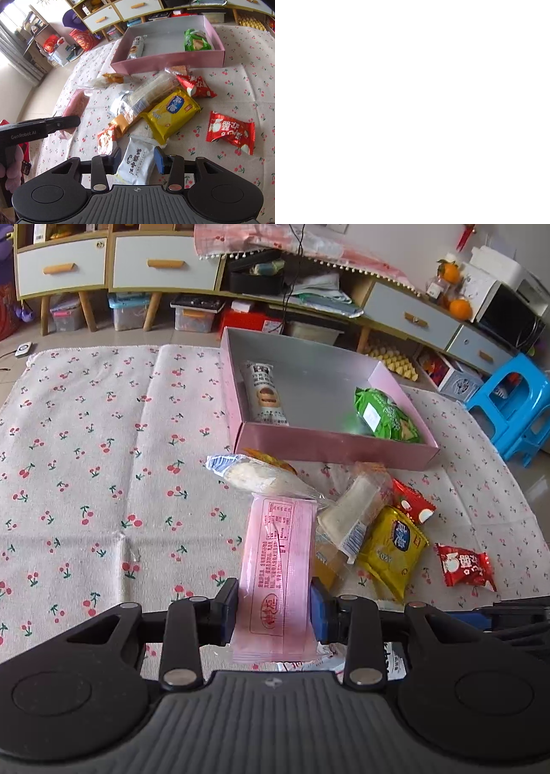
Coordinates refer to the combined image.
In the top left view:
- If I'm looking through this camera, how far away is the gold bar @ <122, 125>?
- about 23.1 centimeters
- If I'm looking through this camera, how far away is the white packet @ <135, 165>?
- about 18.4 centimeters
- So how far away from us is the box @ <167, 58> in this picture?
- about 23.2 centimeters
